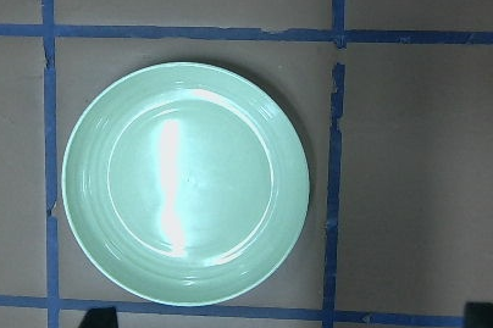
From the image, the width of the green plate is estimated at 20.7 cm.
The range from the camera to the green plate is 48.3 cm.
